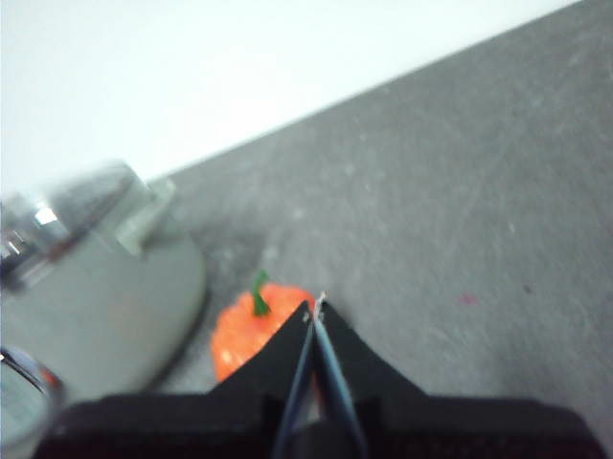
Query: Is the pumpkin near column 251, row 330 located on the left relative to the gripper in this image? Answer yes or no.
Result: Yes
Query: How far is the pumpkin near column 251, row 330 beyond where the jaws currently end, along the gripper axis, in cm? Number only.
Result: 12.0
